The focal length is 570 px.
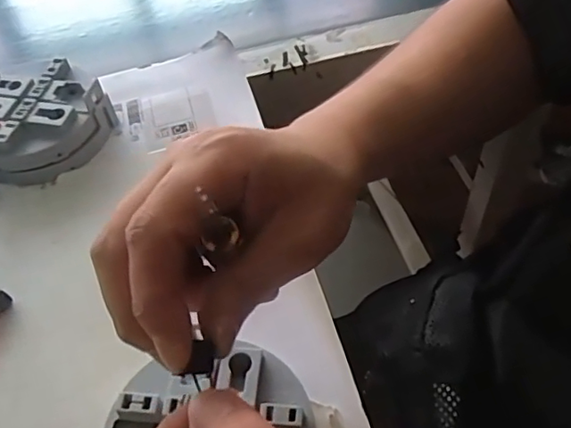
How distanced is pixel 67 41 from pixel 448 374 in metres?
0.874

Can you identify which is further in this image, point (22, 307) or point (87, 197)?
point (87, 197)

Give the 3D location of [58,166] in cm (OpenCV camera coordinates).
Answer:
(-16.2, -3.4, 40.5)

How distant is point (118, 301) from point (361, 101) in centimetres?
15.5

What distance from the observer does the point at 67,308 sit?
0.342m

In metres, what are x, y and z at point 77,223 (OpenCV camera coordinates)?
(-0.141, 0.006, 0.383)

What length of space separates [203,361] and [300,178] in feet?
0.254

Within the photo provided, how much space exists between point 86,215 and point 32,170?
55 millimetres

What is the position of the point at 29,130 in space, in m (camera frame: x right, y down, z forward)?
(-0.176, -0.058, 0.390)

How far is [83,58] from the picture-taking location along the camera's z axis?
1018mm

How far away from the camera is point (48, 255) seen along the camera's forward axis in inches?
14.41

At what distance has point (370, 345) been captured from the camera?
1.353ft

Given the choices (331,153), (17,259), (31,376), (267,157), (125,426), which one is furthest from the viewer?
(17,259)

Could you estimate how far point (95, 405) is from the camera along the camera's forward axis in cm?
30.2

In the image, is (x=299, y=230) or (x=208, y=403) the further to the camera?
(x=299, y=230)

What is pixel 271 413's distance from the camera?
27.5 centimetres

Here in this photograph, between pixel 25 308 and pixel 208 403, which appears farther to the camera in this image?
pixel 25 308

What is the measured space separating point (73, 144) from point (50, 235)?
0.070 meters

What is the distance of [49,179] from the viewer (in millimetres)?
407

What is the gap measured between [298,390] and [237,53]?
0.295 meters

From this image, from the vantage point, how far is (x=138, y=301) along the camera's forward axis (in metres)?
0.189

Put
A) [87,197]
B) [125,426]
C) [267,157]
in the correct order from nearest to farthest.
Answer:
[267,157]
[125,426]
[87,197]

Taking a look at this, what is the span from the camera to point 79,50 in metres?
0.992
